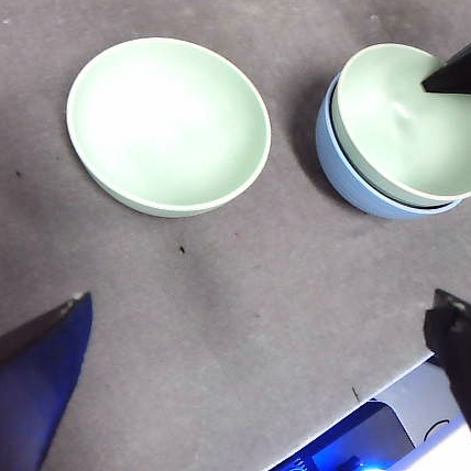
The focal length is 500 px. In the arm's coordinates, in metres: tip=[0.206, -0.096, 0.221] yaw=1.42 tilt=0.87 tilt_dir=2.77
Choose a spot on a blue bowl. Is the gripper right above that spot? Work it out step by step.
Blue bowl: at (352, 174)
Spot straight below the gripper: (180, 404)
Offset right in the image ≈ 0.108 m
Offset up in the image ≈ 0.152 m
Image right, in the arm's axes = (cos(yaw), sin(yaw)) = (cos(1.42), sin(1.42)) = (0.150, 0.989)
Image up, in the arm's axes = (-sin(yaw), cos(yaw)) = (-0.989, 0.150)
Move = offset right * image right + offset up * image up = 0.108 * (0.150, 0.989) + 0.152 * (-0.989, 0.150) = (-0.134, 0.130) m
Target = tip + move = (0.206, -0.096) + (-0.134, 0.130) = (0.072, 0.034) m
Distance to move = sqrt((-0.134)^2 + 0.130^2) = 0.187 m
Lined up (within 0.02 m)? 0.187 >= 0.02, so no
